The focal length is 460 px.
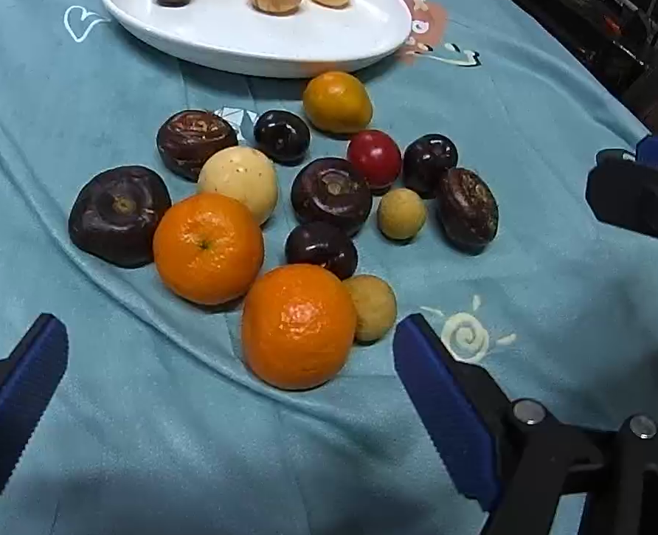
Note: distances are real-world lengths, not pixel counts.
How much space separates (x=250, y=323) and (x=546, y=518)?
11.9 centimetres

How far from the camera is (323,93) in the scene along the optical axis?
24.5cm

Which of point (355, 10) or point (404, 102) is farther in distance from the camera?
point (355, 10)

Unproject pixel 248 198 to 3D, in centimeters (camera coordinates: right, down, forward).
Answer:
(-3.4, -3.0, 19.2)

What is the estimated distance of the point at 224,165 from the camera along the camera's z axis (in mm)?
192

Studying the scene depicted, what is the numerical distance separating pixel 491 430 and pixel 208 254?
0.12 m

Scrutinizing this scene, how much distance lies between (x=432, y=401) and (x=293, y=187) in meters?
0.14

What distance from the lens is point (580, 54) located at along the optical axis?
0.88m

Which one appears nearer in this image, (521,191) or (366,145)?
(366,145)

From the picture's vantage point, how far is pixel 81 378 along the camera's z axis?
151 millimetres

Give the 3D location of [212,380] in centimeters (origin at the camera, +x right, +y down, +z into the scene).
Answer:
(-4.3, 4.4, 16.7)

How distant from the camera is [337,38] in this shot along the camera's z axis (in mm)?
326

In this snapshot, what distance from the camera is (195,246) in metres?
0.16

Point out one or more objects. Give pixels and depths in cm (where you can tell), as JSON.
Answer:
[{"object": "oval white plate", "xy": [229, 41]}, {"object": "red tomato", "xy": [374, 159], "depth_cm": 23.2}]

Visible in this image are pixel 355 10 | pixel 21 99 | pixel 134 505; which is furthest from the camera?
pixel 355 10

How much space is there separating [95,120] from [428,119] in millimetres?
216

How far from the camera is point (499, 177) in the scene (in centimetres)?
28.2

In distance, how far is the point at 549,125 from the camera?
33.4 centimetres
